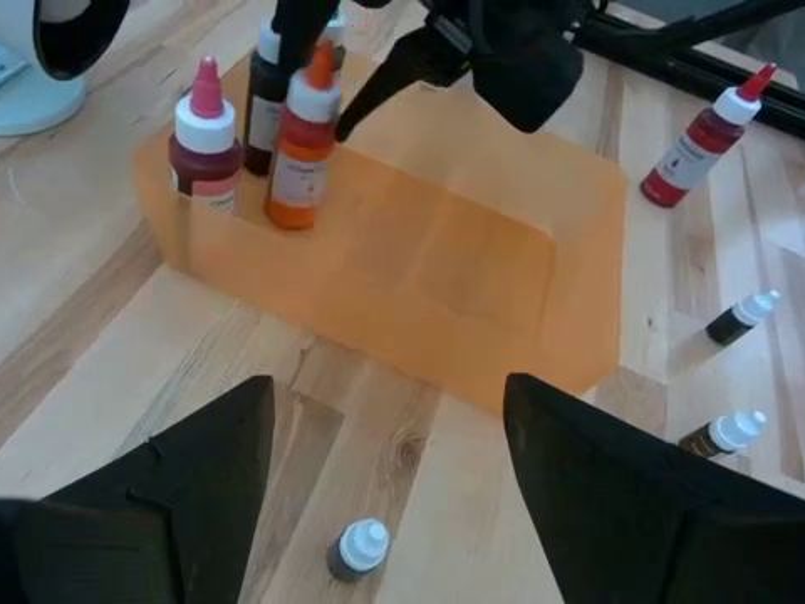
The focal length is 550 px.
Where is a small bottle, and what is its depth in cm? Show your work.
Location: (715, 131)
Edges: (695, 117), (729, 148)
Apparent size = sqrt((729 - 695)^2 + (148 - 117)^2) = 46 px
Physical size ≈ 3.5 cm
Distance = focal length * physical size / apparent size = 550 * 3.5 / 46 = 41.8 cm
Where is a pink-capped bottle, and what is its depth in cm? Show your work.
Location: (203, 145)
Edges: (206, 57), (206, 203)
Apparent size = 203 - 57 = 146 px
Physical size ≈ 6.8 cm
Distance = focal length * physical size / apparent size = 550 * 6.8 / 146 = 25.6 cm
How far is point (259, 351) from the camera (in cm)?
29.2
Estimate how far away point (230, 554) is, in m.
0.080
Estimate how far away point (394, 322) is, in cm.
27.5
